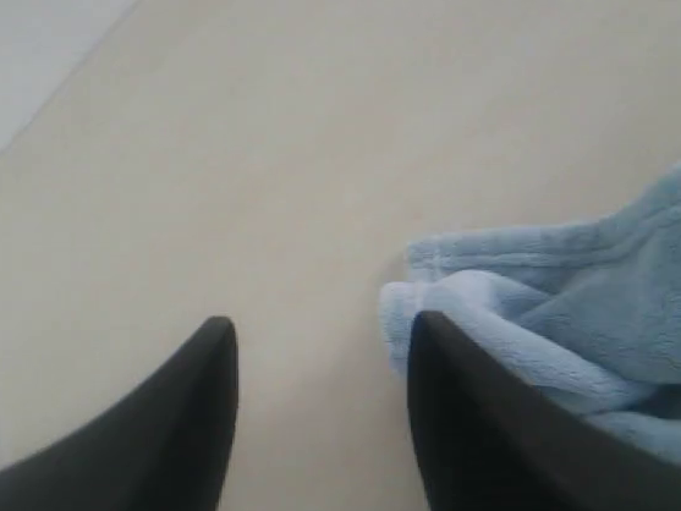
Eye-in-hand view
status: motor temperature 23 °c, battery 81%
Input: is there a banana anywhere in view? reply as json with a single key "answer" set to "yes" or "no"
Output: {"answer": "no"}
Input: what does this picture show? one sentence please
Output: a crumpled light-blue cloth lies on a plain beige surface, with two dark gripper fingers reaching in from the bottom.
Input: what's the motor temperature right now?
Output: the motor temperature is 23 °c.
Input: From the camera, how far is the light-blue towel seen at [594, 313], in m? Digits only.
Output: 0.265
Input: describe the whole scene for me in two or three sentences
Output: the view looks down at a smooth beige surface, with a paler area in the top left corner. a light-blue piece of fabric is bunched up on the right side and runs out of the frame. two dark, blurry gripper fingers stick up from the bottom edge.
